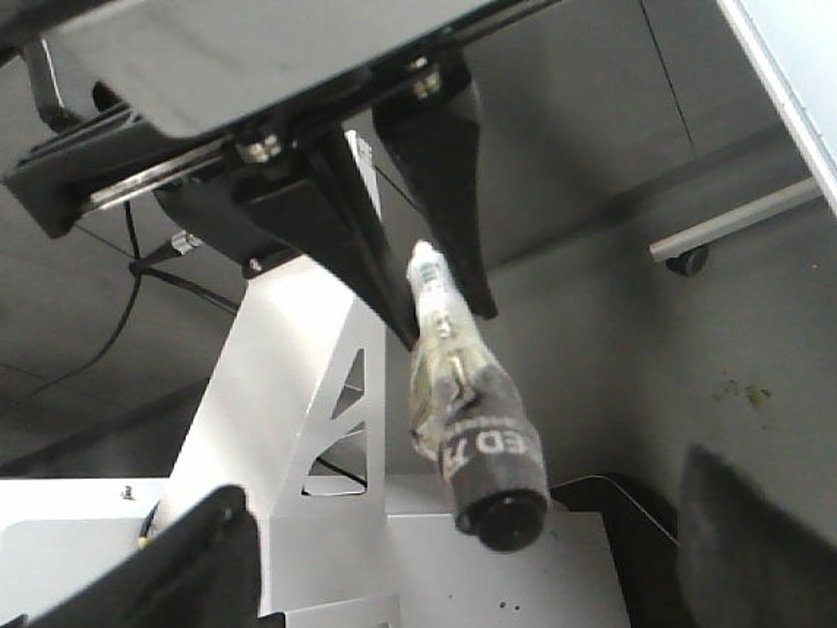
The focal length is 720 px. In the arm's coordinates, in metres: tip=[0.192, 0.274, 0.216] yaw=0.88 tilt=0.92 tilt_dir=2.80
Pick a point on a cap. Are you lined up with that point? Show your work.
Cap: pixel (504, 520)
Where the gripper would land if lowered vertically: (503, 544)
Error right in the image ≈ 0.000 m
Error up in the image ≈ 0.004 m
Image right, in the arm's axes = (cos(yaw), sin(yaw)) = (cos(0.88), sin(0.88)) = (0.637, 0.771)
Image up, in the arm's axes = (-sin(yaw), cos(yaw)) = (-0.771, 0.637)
Move = error right · image right + error up · image up = 0.000 · (0.637, 0.771) + 0.004 · (-0.771, 0.637) = (-0.003, 0.003) m
New position = tip + move = (0.192, 0.274) + (-0.003, 0.003) = (0.189, 0.277) m
Distance to move = √((-0.003)² + 0.003²) = 0.004 m
Lined up (within 0.02 m)? 0.004 < 0.02, so yes
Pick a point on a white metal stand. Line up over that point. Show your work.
White metal stand: pixel (334, 425)
Where the gripper would land if lowered vertically: (503, 544)
Error right in the image ≈ -0.245 m
Error up in the image ≈ 0.160 m
Image right, in the arm's axes = (cos(yaw), sin(yaw)) = (cos(0.88), sin(0.88)) = (0.637, 0.771)
Image up, in the arm's axes = (-sin(yaw), cos(yaw)) = (-0.771, 0.637)
Move = error right · image right + error up · image up = -0.245 · (0.637, 0.771) + 0.160 · (-0.771, 0.637) = (-0.279, -0.087) m
New position = tip + move = (0.192, 0.274) + (-0.279, -0.087) = (-0.087, 0.187) m
Distance to move = √((-0.279)² + (-0.087)²) = 0.292 m
Lined up already (within 0.02 m)? 0.292 ≥ 0.02, so no
